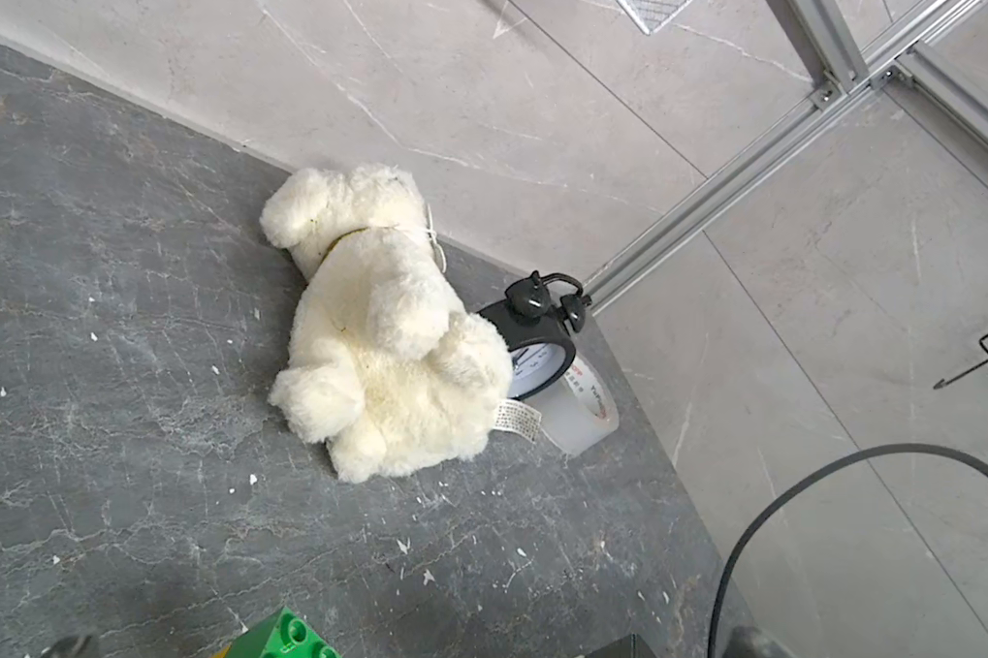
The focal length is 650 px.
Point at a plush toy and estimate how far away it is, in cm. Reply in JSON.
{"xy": [397, 377], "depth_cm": 41.8}
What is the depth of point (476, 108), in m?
0.673
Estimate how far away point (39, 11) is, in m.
0.472
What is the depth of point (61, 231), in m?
0.387
